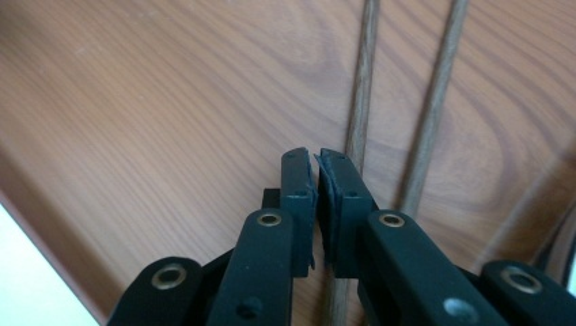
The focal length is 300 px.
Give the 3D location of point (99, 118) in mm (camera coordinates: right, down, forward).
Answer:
(-76, -18, 120)

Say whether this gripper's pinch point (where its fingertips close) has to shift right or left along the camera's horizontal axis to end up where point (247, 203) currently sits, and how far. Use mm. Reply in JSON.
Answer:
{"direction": "left", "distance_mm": 24}

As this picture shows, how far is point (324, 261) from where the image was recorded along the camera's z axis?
98mm

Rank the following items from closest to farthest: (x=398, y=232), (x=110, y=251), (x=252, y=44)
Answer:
(x=398, y=232), (x=110, y=251), (x=252, y=44)

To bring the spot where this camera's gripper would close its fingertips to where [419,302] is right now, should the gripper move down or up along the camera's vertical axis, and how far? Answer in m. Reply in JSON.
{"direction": "down", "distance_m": 0.016}

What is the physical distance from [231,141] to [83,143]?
0.193 ft

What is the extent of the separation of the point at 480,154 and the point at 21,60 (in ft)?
0.642

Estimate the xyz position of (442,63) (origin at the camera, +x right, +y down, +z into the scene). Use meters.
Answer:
(0.067, -0.043, 0.128)

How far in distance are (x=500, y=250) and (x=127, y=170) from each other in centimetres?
14.4

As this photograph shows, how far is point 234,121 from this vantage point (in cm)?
12.0

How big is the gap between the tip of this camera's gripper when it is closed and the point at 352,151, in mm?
21

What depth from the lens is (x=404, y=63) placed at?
128 mm

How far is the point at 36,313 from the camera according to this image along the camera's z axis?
0.102 metres

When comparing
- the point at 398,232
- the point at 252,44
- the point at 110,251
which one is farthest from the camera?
the point at 252,44

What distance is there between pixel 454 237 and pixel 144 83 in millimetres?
138

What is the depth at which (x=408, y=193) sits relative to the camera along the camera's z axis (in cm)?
11.3

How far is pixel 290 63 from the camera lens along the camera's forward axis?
0.127 m

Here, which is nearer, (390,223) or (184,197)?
(390,223)

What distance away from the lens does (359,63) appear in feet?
0.419

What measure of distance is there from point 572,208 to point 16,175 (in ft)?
0.691

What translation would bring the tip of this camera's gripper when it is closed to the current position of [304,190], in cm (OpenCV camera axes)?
(-0.4, 0.1, -3.7)

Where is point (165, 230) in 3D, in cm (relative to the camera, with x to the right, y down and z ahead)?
(-4.5, 2.5, 10.9)

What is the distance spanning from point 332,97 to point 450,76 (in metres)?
0.052

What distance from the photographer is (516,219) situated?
0.111 m

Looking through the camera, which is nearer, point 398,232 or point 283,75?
point 398,232

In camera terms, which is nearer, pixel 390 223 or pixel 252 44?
pixel 390 223

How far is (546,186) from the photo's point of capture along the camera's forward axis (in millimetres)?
115
